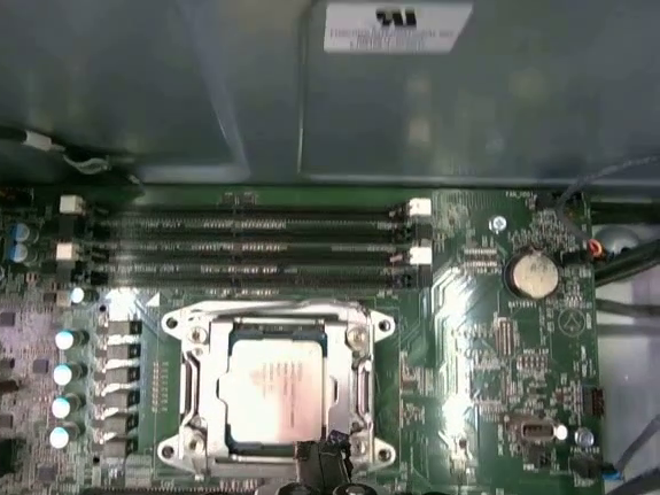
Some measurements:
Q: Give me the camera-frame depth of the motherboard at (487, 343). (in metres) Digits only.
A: 0.204
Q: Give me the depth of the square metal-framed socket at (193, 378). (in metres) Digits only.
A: 0.199
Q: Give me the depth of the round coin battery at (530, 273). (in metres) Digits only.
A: 0.201
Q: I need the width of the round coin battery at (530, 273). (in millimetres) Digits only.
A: 23
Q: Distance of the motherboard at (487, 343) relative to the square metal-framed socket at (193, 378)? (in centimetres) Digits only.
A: 13.2
